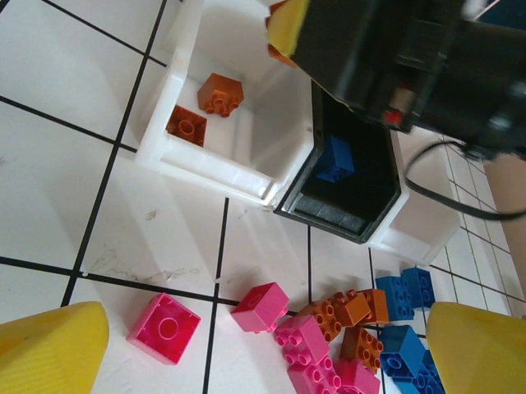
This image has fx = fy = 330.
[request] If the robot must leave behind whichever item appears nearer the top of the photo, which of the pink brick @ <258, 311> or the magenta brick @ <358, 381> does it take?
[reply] the magenta brick
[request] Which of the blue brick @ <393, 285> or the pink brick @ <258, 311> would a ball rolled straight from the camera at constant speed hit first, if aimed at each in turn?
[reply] the pink brick
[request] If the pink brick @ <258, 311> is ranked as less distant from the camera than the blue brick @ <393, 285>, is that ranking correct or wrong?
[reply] correct
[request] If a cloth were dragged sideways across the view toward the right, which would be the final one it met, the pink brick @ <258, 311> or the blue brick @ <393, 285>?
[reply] the blue brick
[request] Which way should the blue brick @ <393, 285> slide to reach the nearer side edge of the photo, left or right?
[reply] right
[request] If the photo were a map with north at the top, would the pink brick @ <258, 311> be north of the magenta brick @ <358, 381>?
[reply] yes
